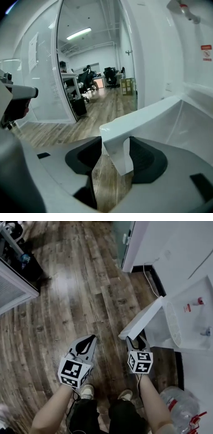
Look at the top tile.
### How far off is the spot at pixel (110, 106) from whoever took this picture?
118.3 cm

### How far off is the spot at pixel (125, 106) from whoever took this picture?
106.2 cm

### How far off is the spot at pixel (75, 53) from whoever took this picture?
333.9 cm

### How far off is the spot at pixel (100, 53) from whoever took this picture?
326.0 cm

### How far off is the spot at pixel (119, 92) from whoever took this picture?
223.8 cm

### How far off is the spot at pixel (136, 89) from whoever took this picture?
62.6 cm

